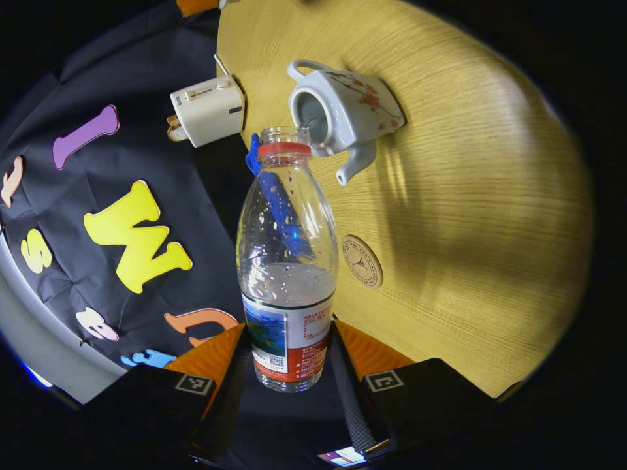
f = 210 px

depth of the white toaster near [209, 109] About 314 mm.
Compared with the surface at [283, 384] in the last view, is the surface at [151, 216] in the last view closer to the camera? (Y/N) N.
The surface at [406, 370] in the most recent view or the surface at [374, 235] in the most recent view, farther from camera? The surface at [374, 235] in the most recent view.
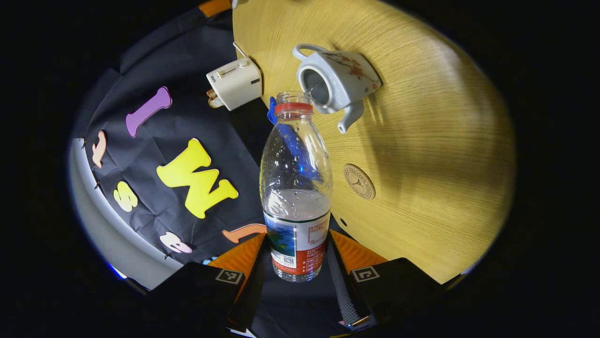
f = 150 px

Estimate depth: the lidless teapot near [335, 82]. About 91 mm.
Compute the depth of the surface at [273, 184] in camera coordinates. About 103 mm.
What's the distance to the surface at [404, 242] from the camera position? About 236 mm.
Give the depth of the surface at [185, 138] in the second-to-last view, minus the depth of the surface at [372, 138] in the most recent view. 334 mm.
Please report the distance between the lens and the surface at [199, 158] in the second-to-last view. About 554 mm.
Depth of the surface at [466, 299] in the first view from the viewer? About 147 mm.
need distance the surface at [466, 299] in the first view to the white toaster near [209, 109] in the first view About 527 mm.
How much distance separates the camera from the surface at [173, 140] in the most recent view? About 532 mm.
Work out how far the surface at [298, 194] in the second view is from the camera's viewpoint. About 100 mm.
